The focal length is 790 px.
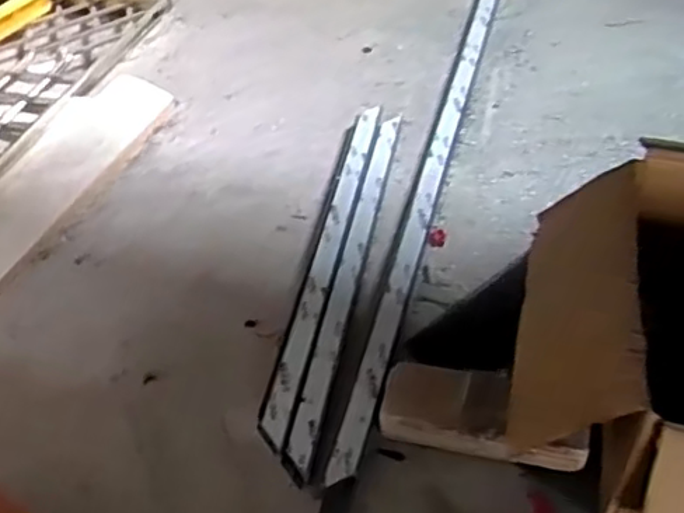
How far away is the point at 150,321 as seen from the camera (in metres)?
0.970

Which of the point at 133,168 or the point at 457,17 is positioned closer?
the point at 133,168

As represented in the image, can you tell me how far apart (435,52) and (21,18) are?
84.3cm

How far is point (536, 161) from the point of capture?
3.796 ft

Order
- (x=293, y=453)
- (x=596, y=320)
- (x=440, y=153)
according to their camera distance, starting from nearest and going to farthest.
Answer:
(x=596, y=320) → (x=293, y=453) → (x=440, y=153)

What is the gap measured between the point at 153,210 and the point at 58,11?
0.727 m

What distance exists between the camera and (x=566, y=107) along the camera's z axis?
1.251 meters

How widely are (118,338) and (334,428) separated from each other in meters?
0.300

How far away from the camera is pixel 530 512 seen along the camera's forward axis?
74.6 cm

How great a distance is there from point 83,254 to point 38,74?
542mm

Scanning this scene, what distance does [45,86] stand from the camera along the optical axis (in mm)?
1404

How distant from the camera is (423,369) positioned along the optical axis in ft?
2.743

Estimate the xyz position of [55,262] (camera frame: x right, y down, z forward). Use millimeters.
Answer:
(-388, 9, 1059)

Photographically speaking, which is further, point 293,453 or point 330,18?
point 330,18

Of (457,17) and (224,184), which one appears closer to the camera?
(224,184)

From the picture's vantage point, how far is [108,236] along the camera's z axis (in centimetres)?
109.2

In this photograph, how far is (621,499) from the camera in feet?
2.130

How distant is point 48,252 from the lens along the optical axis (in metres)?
1.073

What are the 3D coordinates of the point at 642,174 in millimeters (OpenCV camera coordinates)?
(310, -85, 836)

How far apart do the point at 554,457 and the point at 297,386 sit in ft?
0.905

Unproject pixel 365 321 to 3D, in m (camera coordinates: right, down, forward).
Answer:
(0.027, 0.078, 0.946)

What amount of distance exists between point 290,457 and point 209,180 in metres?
0.520

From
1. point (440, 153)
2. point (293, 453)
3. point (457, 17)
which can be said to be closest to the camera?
point (293, 453)
